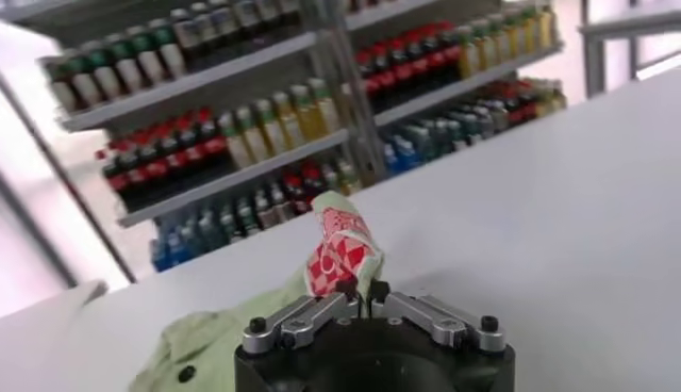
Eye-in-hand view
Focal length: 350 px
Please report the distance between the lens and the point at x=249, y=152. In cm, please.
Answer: ~129.4 centimetres.
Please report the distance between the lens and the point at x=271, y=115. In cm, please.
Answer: ~128.4 centimetres.
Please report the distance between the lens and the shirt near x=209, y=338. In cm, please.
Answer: ~34.0 centimetres.
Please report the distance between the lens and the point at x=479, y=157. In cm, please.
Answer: ~54.3 centimetres.
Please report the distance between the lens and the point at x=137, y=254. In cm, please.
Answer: ~161.7 centimetres.
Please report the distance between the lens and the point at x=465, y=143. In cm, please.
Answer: ~146.5 centimetres.
